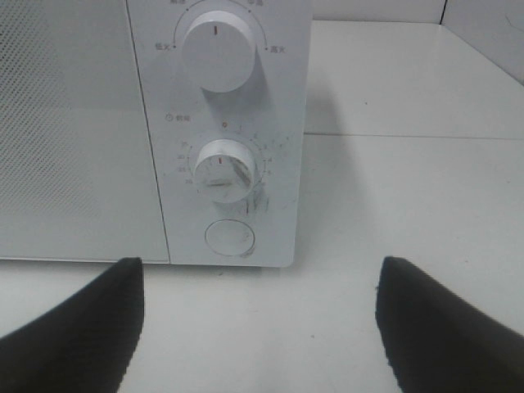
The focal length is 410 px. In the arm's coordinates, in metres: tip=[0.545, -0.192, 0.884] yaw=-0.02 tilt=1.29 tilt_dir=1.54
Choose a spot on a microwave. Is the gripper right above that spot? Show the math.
Microwave: pixel (151, 115)
Spot straight below the gripper: below the picture
Gap right in the picture ≈ -0.062 m
Gap up in the picture ≈ 0.141 m
Picture right, in the arm's axes = (cos(yaw), sin(yaw)) = (cos(-0.02), sin(-0.02)) = (1.000, -0.020)
Picture up, in the arm's axes = (-sin(yaw), cos(yaw)) = (0.020, 1.000)
Move = gap right × picture right + gap up × picture up = -0.062 × (1.000, -0.020) + 0.141 × (0.020, 1.000) = (-0.059, 0.142) m
Target = tip + move = (0.545, -0.192) + (-0.059, 0.142) = (0.486, -0.050) m
Distance to move = √((-0.059)² + 0.142²) = 0.154 m
Lined up (within 0.02 m)? 0.154 ≥ 0.02, so no
